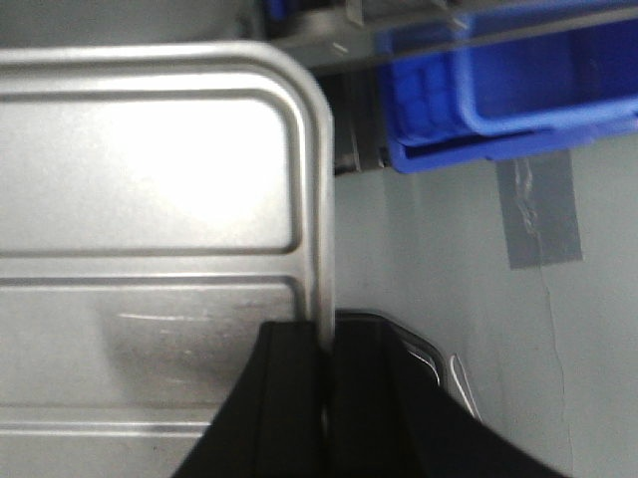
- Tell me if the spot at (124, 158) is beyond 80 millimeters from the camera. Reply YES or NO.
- YES
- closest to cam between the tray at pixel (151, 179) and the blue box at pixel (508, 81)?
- the tray
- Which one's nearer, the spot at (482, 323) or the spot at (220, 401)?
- the spot at (220, 401)
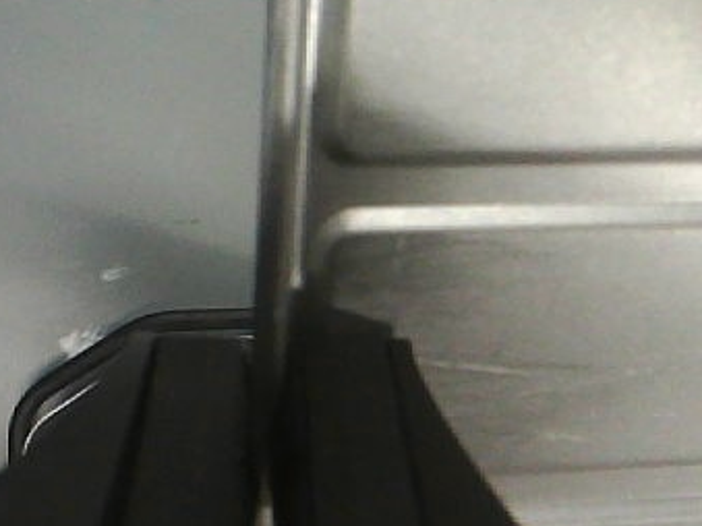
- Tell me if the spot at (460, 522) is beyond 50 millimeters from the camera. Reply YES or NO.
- YES
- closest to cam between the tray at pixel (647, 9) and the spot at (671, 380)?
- the tray at pixel (647, 9)
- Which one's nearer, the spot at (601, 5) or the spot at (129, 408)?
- the spot at (129, 408)
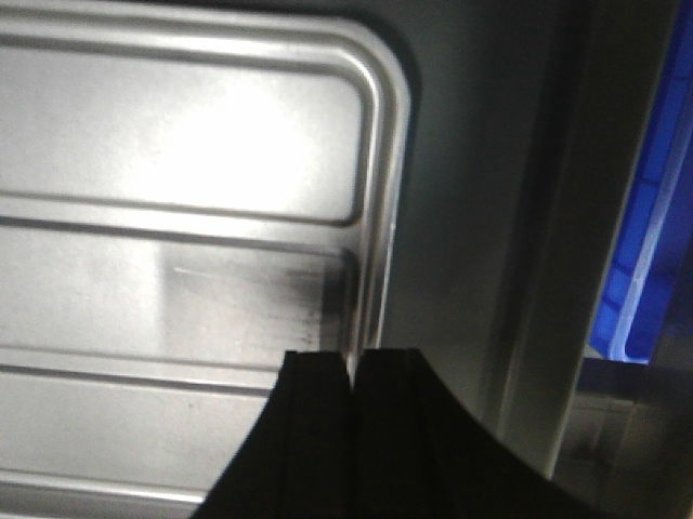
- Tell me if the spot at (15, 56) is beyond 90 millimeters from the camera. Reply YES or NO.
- YES
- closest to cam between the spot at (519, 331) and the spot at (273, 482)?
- the spot at (273, 482)
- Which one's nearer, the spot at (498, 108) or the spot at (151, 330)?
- the spot at (498, 108)
